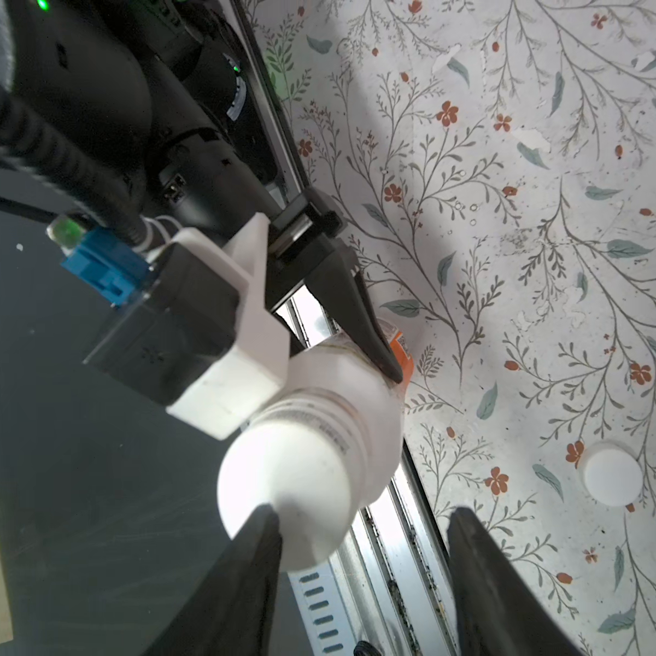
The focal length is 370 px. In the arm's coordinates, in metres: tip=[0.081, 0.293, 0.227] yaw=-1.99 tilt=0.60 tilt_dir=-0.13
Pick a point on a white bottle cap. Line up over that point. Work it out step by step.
White bottle cap: at (293, 463)
Going straight down, the gripper lands at: (415, 416)
Gap right in the picture ~ -0.023 m
Gap up in the picture ~ 0.013 m (measured in the arm's xy plane; from this camera angle, the point appears below the landing spot)
Picture right, in the arm's axes = (cos(yaw), sin(yaw)) = (cos(-1.99), sin(-1.99)) = (-0.407, -0.913)
Picture up, in the arm's axes = (-sin(yaw), cos(yaw)) = (0.913, -0.407)
Move = gap right * picture right + gap up * picture up = -0.023 * (-0.407, -0.913) + 0.013 * (0.913, -0.407) = (0.021, 0.016) m
Target = tip + move = (0.081, 0.293) + (0.021, 0.016) = (0.102, 0.309) m
Length of the move = sqrt(0.021**2 + 0.016**2) = 0.026 m
Lined up before the move (within 0.02 m)? 0.026 >= 0.02, so no
